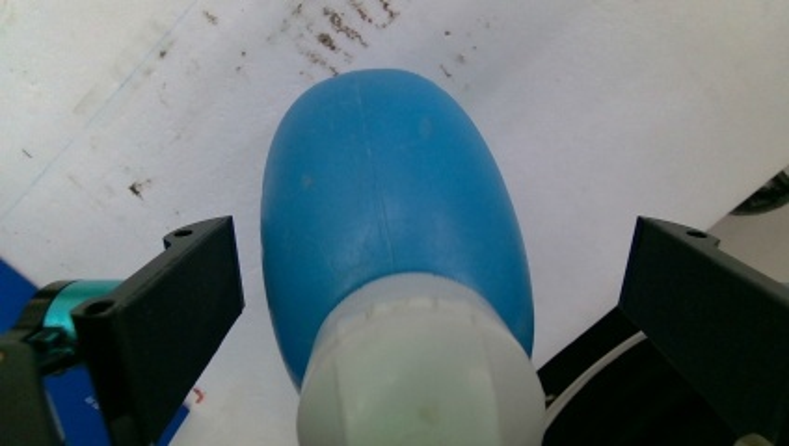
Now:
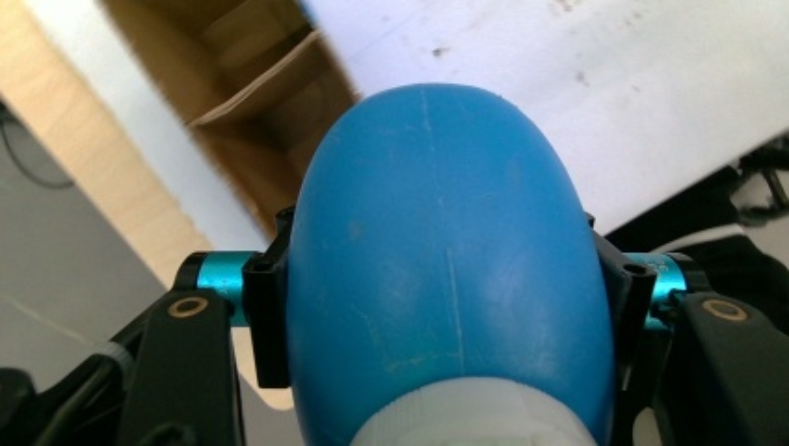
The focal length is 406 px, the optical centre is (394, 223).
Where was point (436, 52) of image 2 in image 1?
[133, 189]
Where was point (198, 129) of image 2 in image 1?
out of view
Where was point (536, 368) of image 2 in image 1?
on the gripper
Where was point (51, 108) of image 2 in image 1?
out of view
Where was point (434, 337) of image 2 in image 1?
moved
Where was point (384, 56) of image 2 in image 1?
[47, 212]
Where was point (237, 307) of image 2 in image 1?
on the gripper
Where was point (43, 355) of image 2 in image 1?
out of view
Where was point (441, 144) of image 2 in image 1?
moved
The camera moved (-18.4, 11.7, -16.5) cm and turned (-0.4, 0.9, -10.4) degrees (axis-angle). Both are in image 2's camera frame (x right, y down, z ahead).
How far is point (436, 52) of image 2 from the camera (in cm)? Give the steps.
Match in image 1: (133, 189)
Lens distortion: small
Corrected for the turn = (133, 189) rotated by (0.4, -0.9, 10.4) degrees = (135, 138)
Parallax in x = 135 − 436 = -301 px
Pixels from centre = 135 − 394 = -259 px
Depth = (focal length × move right − pixels from centre × move ahead) / parallax = (406 × (-18.4) − (-259) × (-16.5)) / (-301) = (-7470.4 − 4273.5) / (-301) = -11743.9 / (-301) = 39.0 cm
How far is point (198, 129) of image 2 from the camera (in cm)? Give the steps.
Match in image 1: out of view, so can't triangulate
Depth by eye ≈ 24.8 cm
